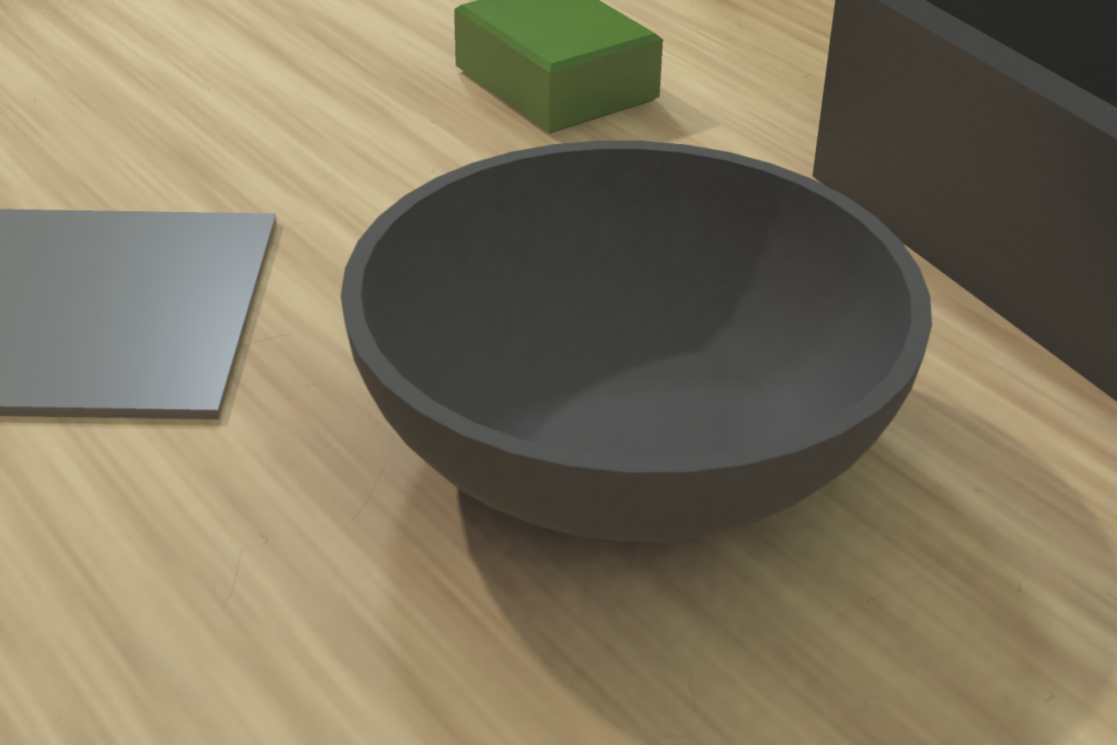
Query: What's the spatial distance between the spot at pixel (3, 469) and the bowl @ (634, 334) in centimeters? Answer in a sentence.
Result: The direct distance between the spot at pixel (3, 469) and the bowl @ (634, 334) works out to 10.6cm.
Query: Estimate the real-world distance between the spot at pixel (427, 276) and the spot at pixel (243, 38). Use centimeters. Answer in a sentence.
Result: In the real scene, the spot at pixel (427, 276) and the spot at pixel (243, 38) are separated by 14.2cm, point to point.
Query: As seen in the photo, which lies farther from the camera: the spot at pixel (427, 276) or the block @ (558, 58)? Answer in a sentence.
Result: Between the spot at pixel (427, 276) and the block @ (558, 58), the more distant from the lens is the block @ (558, 58).
